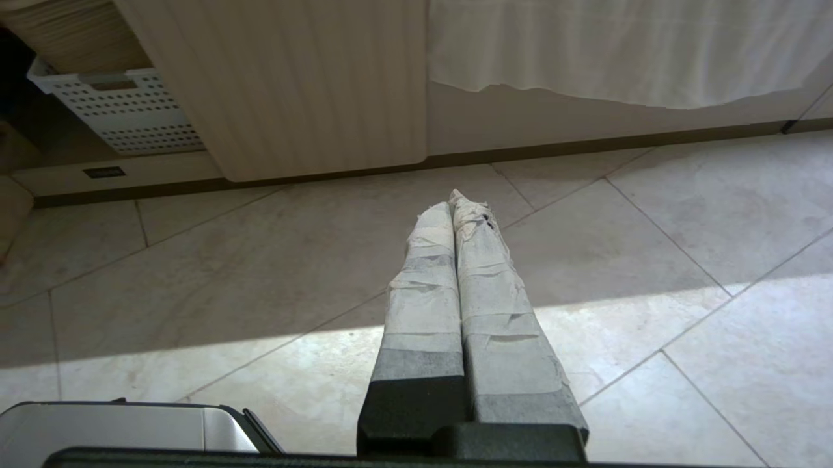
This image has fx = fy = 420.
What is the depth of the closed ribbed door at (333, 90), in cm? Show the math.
Real span ≈ 41.8 cm
Endpoints: (170, 90), (425, 90)
Span in pixels = 425 - 170 = 255 px
Depth = focal length * real span / span in pixels = 420 * 41.8 / 255 = 68.8 cm
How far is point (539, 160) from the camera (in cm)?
94.6
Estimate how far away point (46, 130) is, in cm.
91.8
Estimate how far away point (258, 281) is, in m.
0.807
